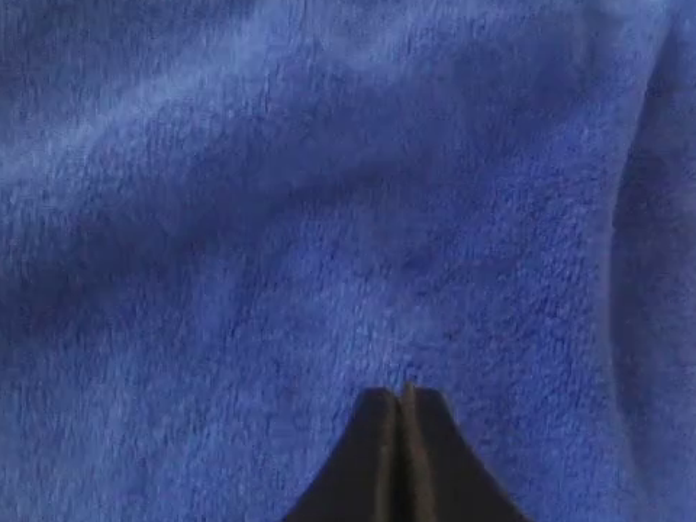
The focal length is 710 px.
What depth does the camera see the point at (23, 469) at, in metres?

0.143 metres.

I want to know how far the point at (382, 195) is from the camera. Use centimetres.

16.3 centimetres.

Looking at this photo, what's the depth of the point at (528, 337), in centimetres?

16.0 centimetres.

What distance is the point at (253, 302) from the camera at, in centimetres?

15.5 centimetres.

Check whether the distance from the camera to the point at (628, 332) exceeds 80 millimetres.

Yes.

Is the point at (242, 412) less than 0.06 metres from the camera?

No.

